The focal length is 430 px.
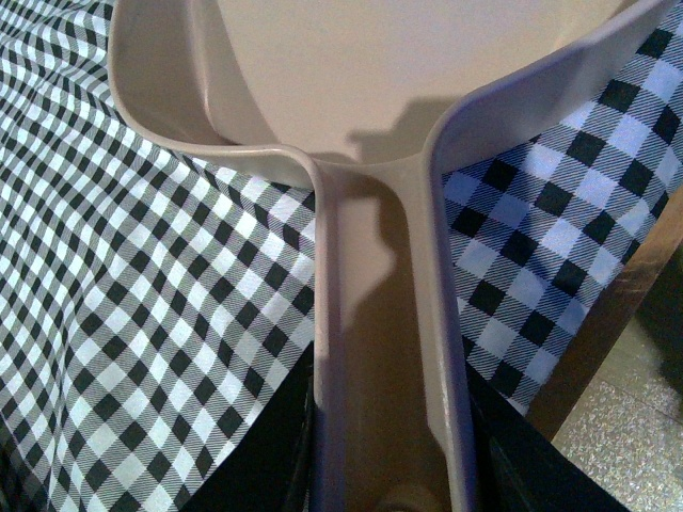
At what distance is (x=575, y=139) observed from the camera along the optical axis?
0.146 metres

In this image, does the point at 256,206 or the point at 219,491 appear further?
the point at 256,206

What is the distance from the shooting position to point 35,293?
275mm

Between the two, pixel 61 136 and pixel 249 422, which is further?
pixel 61 136

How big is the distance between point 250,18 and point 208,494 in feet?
0.726

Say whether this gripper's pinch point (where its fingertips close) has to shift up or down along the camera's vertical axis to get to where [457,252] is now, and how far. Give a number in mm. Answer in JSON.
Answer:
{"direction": "up", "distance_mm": 25}

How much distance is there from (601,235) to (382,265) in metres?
0.094

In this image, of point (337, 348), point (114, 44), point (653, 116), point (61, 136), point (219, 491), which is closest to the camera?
point (219, 491)

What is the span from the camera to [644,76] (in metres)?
0.141

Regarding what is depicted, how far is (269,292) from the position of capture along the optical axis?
186 millimetres

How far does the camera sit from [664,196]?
0.151 metres

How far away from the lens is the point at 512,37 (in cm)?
15.9

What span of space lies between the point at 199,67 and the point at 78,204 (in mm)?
129

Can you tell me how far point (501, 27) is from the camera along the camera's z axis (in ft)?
0.530

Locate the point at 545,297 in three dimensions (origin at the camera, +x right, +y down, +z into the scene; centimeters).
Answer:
(7.1, 1.2, 14.7)

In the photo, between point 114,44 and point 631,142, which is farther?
point 114,44

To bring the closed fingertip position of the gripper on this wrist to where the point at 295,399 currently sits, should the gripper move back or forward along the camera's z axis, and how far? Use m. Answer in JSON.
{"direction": "back", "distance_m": 0.022}

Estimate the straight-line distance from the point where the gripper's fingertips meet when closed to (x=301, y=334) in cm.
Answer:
7.6

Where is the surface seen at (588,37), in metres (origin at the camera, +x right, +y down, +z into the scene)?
(0.053, -0.048, 0.091)

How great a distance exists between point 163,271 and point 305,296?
88 millimetres

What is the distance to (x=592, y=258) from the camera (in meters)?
0.147

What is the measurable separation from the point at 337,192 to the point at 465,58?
0.101m

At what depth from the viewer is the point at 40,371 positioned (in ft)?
0.839

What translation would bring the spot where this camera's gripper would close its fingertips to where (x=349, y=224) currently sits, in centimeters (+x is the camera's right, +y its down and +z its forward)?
(-0.7, -3.0, 0.1)

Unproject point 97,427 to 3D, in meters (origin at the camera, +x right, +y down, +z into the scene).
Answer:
(-0.117, 0.080, 0.203)

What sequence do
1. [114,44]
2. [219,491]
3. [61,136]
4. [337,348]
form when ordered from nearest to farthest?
[219,491] < [337,348] < [114,44] < [61,136]

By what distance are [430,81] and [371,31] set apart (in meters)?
0.040
